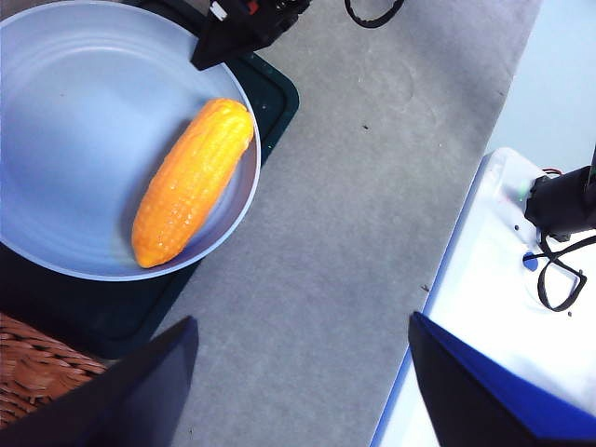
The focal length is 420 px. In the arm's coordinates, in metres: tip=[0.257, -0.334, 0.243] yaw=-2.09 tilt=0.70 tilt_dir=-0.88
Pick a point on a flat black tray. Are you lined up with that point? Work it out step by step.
Flat black tray: at (94, 308)
Spot straight below the gripper: (225, 342)
Gap right in the picture ≈ -0.091 m
Gap up in the picture ≈ 0.023 m
Picture right, in the arm's axes = (cos(yaw), sin(yaw)) = (cos(-2.09), sin(-2.09)) = (-0.496, -0.868)
Picture up, in the arm's axes = (-sin(yaw), cos(yaw)) = (0.868, -0.496)
Move = gap right × picture right + gap up × picture up = -0.091 × (-0.496, -0.868) + 0.023 × (0.868, -0.496) = (0.065, 0.068) m
Target = tip + move = (0.257, -0.334) + (0.065, 0.068) = (0.322, -0.266) m
Distance to move = √(0.065² + 0.068²) = 0.094 m
Lined up (within 0.02 m)? 0.094 ≥ 0.02, so no
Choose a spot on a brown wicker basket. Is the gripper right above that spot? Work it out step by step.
Brown wicker basket: at (28, 373)
Spot straight below the gripper: (225, 342)
Gap right in the picture ≈ -0.116 m
Gap up in the picture ≈ -0.018 m
Picture right, in the arm's axes = (cos(yaw), sin(yaw)) = (cos(-2.09), sin(-2.09)) = (-0.496, -0.868)
Picture up, in the arm's axes = (-sin(yaw), cos(yaw)) = (0.868, -0.496)
Move = gap right × picture right + gap up × picture up = -0.116 × (-0.496, -0.868) + (-0.018) × (0.868, -0.496) = (0.042, 0.110) m
Target = tip + move = (0.257, -0.334) + (0.042, 0.110) = (0.299, -0.224) m
Distance to move = √(0.042² + 0.110²) = 0.118 m
Lined up (within 0.02 m)? 0.118 ≥ 0.02, so no
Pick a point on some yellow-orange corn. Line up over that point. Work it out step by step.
Yellow-orange corn: at (191, 182)
Spot straight below the gripper: (225, 342)
Gap right in the picture ≈ -0.034 m
Gap up in the picture ≈ 0.106 m
Picture right, in the arm's axes = (cos(yaw), sin(yaw)) = (cos(-2.09), sin(-2.09)) = (-0.496, -0.868)
Picture up, in the arm's axes = (-sin(yaw), cos(yaw)) = (0.868, -0.496)
Move = gap right × picture right + gap up × picture up = -0.034 × (-0.496, -0.868) + 0.106 × (0.868, -0.496) = (0.109, -0.023) m
Target = tip + move = (0.257, -0.334) + (0.109, -0.023) = (0.366, -0.357) m
Distance to move = √(0.109² + (-0.023)²) = 0.111 m
Already lined up (within 0.02 m)? 0.111 ≥ 0.02, so no
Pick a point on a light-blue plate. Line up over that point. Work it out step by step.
Light-blue plate: at (75, 112)
Spot straight below the gripper: (225, 342)
Gap right in the picture ≈ -0.120 m
Gap up in the picture ≈ 0.165 m
Picture right, in the arm's axes = (cos(yaw), sin(yaw)) = (cos(-2.09), sin(-2.09)) = (-0.496, -0.868)
Picture up, in the arm's axes = (-sin(yaw), cos(yaw)) = (0.868, -0.496)
Move = gap right × picture right + gap up × picture up = -0.120 × (-0.496, -0.868) + 0.165 × (0.868, -0.496) = (0.203, 0.022) m
Target = tip + move = (0.257, -0.334) + (0.203, 0.022) = (0.460, -0.312) m
Distance to move = √(0.203² + 0.022²) = 0.204 m
Already lined up (within 0.02 m)? 0.204 ≥ 0.02, so no
